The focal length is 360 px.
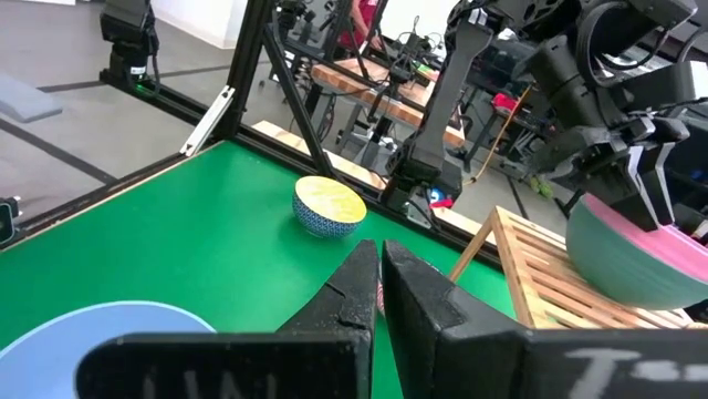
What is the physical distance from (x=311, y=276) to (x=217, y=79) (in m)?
3.594

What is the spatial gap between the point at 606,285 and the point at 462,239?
0.376m

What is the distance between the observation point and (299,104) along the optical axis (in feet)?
2.206

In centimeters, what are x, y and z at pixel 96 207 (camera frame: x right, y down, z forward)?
(-31.6, 1.1, 44.1)

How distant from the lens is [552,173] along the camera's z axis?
1.056ft

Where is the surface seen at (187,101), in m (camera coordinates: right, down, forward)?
(-0.351, -0.206, 0.760)

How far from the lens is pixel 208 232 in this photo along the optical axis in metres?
0.483

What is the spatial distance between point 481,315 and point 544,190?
503.9 cm

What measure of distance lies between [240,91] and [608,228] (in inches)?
24.32

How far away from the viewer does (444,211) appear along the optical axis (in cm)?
82.5

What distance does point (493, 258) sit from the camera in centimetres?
71.9

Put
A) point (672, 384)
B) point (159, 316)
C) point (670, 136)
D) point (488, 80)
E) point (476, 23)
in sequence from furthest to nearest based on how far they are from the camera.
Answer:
1. point (488, 80)
2. point (476, 23)
3. point (670, 136)
4. point (159, 316)
5. point (672, 384)

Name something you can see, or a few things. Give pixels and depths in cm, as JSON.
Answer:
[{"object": "light-blue bowl", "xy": [101, 331], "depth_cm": 26.7}]

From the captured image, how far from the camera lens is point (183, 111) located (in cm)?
73.0

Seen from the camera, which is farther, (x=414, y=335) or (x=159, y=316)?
(x=159, y=316)

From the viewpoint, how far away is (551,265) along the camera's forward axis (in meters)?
0.404

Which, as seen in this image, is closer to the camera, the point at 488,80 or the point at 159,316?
the point at 159,316

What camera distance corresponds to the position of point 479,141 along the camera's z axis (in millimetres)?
4455
